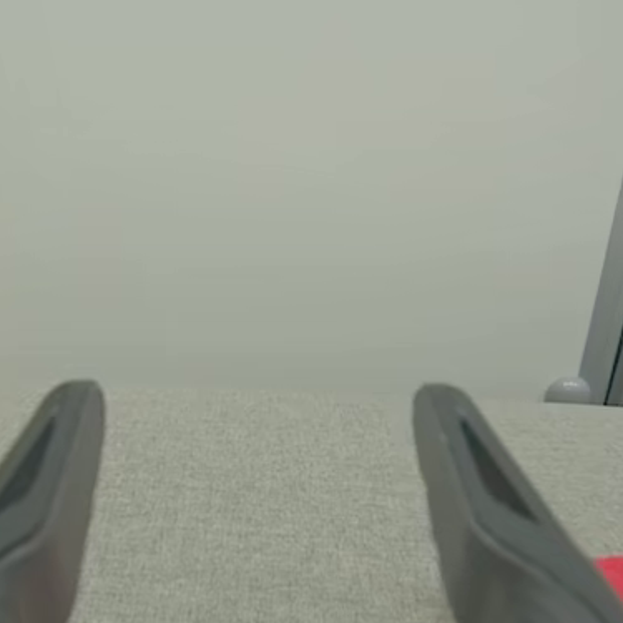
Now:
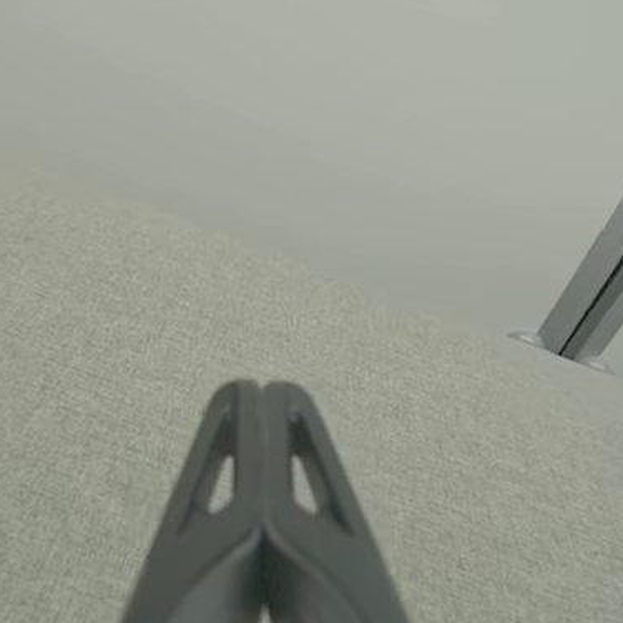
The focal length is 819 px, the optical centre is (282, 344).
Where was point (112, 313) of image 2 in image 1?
[122, 518]
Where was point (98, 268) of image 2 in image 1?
[103, 473]
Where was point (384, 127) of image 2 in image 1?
[359, 229]
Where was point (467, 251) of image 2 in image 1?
[479, 319]
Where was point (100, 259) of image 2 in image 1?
[104, 463]
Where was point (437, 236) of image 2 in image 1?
[446, 314]
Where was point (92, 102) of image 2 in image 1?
[83, 292]
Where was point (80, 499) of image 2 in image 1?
out of view
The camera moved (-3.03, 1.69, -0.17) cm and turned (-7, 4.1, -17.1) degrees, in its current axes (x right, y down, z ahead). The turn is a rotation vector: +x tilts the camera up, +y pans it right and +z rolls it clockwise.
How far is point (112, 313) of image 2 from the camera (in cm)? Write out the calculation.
In image 1: (122, 518)
Lens distortion: small
Corrected for the turn = (122, 518) rotated by (7, -4.1, 17.1) degrees = (34, 356)
Disparity in x = 34 - 112 = -78 px
Pixels from centre = 34 - 282 = -248 px
Depth = (focal length · move right - pixels from centre · move ahead) / disparity = (819 · (-3.03) - (-248) · (-0.17)) / (-78) = (-2481.57 - 42.16) / (-78) = -2523.73 / (-78) = 32.4 cm
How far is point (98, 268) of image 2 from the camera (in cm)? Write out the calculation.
In image 1: (103, 473)
Lens distortion: small
Corrected for the turn = (103, 473) rotated by (7, -4.1, 17.1) degrees = (27, 307)
Disparity in x = 27 - 98 = -71 px
Pixels from centre = 27 - 282 = -255 px
Depth = (focal length · move right - pixels from centre · move ahead) / disparity = (819 · (-3.03) - (-255) · (-0.17)) / (-71) = (-2481.57 - 43.35) / (-71) = -2524.92 / (-71) = 35.6 cm
